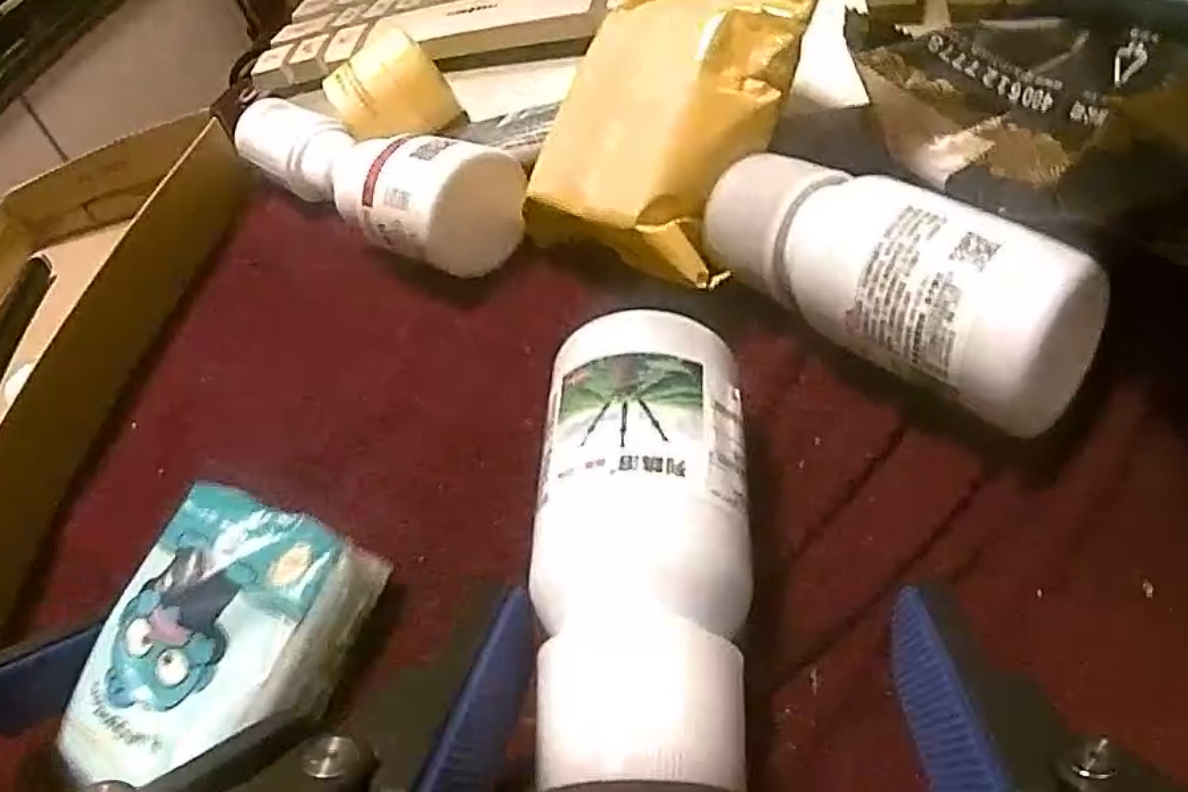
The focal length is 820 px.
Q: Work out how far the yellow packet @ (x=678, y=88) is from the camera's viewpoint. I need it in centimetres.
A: 16.4cm
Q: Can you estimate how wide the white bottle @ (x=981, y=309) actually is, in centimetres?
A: 3.2cm
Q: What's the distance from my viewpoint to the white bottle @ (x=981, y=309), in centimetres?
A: 12.3cm
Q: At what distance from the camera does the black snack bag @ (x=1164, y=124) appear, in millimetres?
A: 93mm
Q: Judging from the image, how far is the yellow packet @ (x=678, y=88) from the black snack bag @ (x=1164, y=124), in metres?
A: 0.102m
